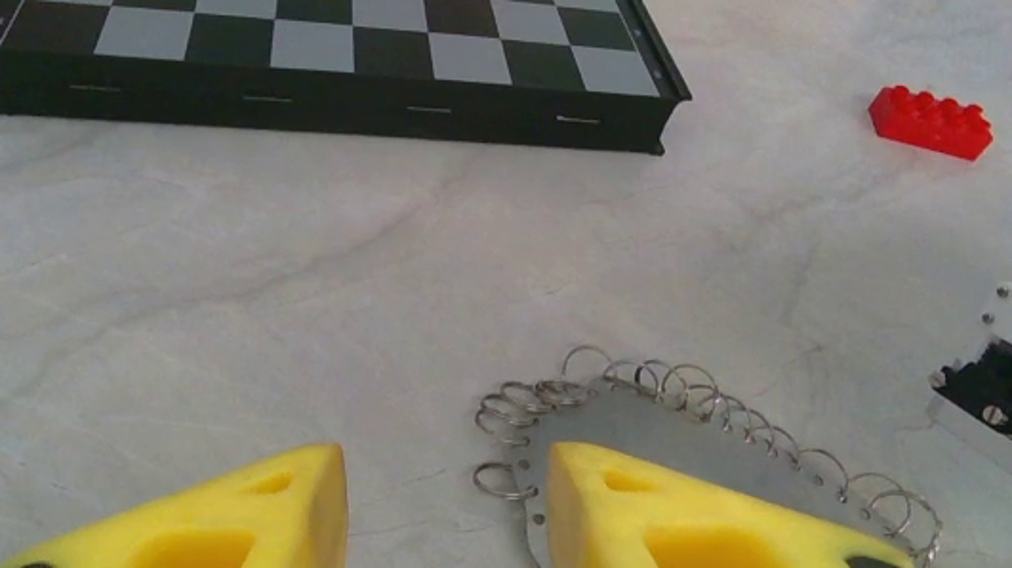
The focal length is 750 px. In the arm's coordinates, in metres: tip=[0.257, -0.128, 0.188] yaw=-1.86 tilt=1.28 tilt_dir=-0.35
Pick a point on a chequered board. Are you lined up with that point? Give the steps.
Chequered board: pixel (319, 8)
Going straight down, the gripper lands: below the image
Gap right in the image ≈ -0.043 m
Gap up in the image ≈ 0.315 m
Image right, in the arm's axes = (cos(yaw), sin(yaw)) = (cos(-1.86), sin(-1.86)) = (-0.285, -0.958)
Image up, in the arm's axes = (-sin(yaw), cos(yaw)) = (0.958, -0.285)
Move = gap right · image right + gap up · image up = -0.043 · (-0.285, -0.958) + 0.315 · (0.958, -0.285) = (0.314, -0.049) m
Goal = tip + move = (0.257, -0.128) + (0.314, -0.049) = (0.571, -0.177) m
Distance to move = √(0.314² + (-0.049)²) = 0.318 m
Lined up (within 0.02 m)? 0.318 ≥ 0.02, so no
